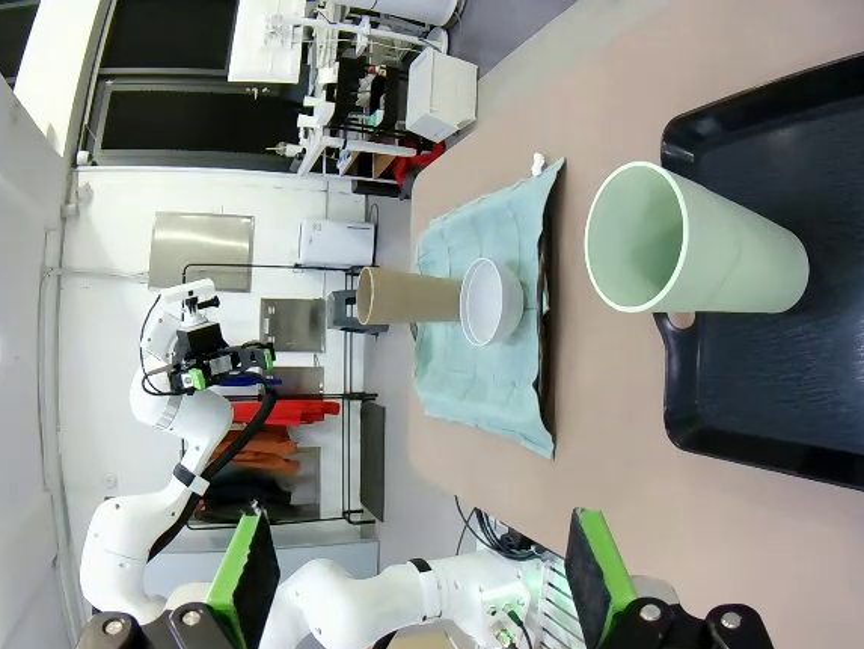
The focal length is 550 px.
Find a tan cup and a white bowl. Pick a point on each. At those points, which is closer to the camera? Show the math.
Tan cup: at (391, 295), depth ~ 79.5 cm
White bowl: at (490, 298), depth ~ 68.3 cm
Compare the depths: 68.3 < 79.5
Answer: white bowl
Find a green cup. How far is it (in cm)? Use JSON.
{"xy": [655, 260], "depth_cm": 33.8}
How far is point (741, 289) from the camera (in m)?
0.290
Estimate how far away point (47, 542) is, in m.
3.004
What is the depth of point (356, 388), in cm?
430.2
